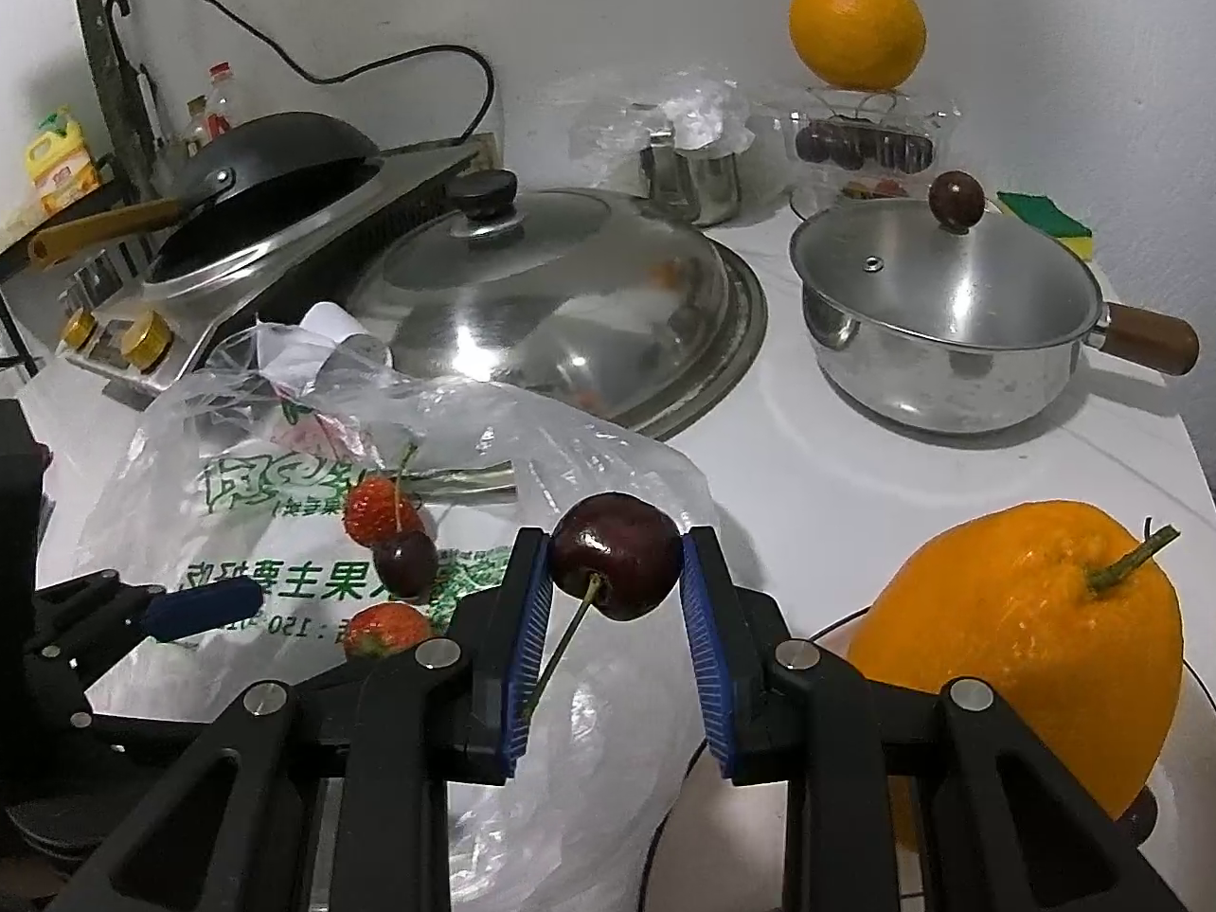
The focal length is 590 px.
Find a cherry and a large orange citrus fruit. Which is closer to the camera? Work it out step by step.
Cherry: pixel (614, 554), depth ≈ 11.0 cm
Large orange citrus fruit: pixel (1029, 623), depth ≈ 8.3 cm
Comparison: 8.3 < 11.0
Closer: large orange citrus fruit
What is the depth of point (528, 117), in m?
0.583
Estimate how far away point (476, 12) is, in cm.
52.1
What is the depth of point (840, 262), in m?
0.278
